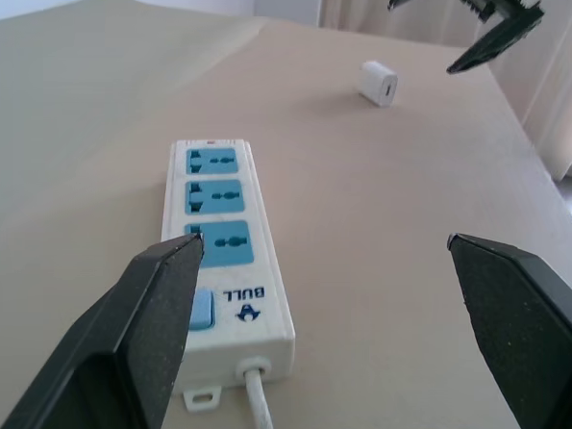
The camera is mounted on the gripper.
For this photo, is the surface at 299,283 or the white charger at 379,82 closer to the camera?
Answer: The surface at 299,283
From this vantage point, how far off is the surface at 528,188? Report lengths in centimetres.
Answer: 32.1 centimetres
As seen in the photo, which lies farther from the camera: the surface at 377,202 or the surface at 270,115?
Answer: The surface at 270,115
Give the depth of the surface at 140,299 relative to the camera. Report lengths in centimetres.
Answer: 6.6 centimetres
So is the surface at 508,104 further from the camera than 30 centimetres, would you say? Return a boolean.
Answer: True
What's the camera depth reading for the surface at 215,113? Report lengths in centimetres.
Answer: 38.8 centimetres
